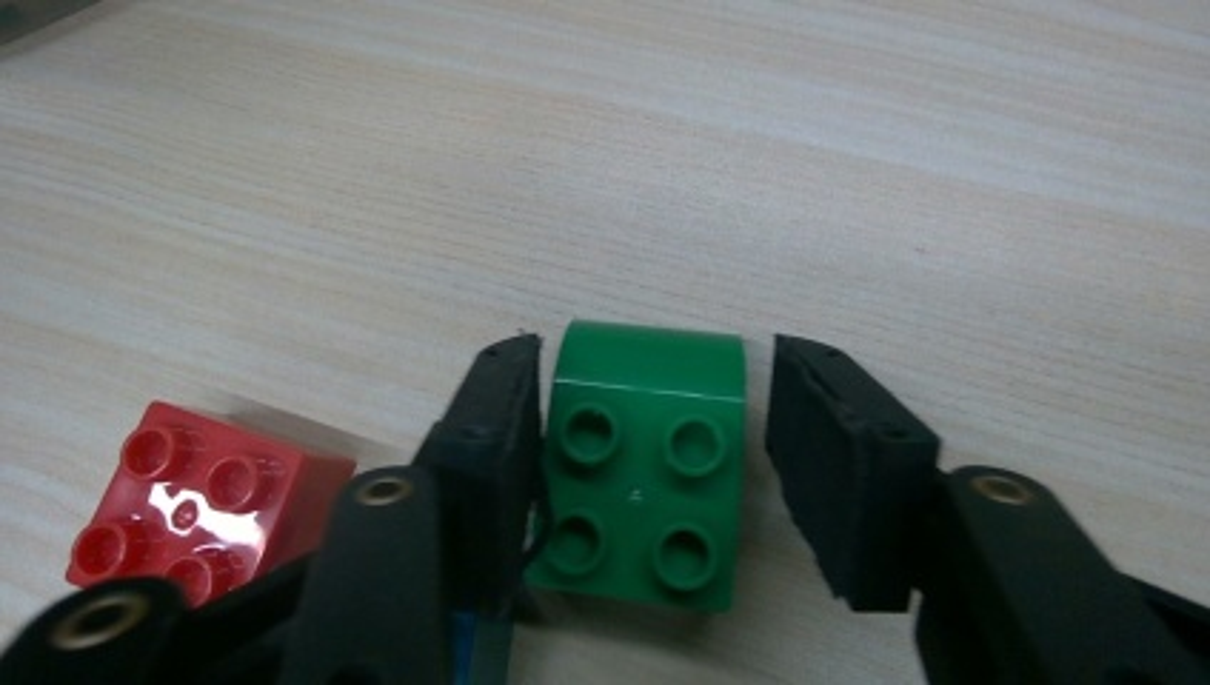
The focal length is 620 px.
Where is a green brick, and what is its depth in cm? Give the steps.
Pixel: (649, 463)
Edge pixels: (628, 599), (660, 330)
Span in the image = sqrt((660 - 628)^2 + (599 - 330)^2) = 271 px
Real span: about 3.8 cm
Distance from the camera = focal length * real span / span in the image = 620 * 3.8 / 271 = 8.7 cm
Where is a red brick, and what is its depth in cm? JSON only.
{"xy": [192, 500], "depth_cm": 10.3}
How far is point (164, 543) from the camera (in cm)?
10.1
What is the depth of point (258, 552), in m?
0.100
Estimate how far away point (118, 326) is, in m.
0.134
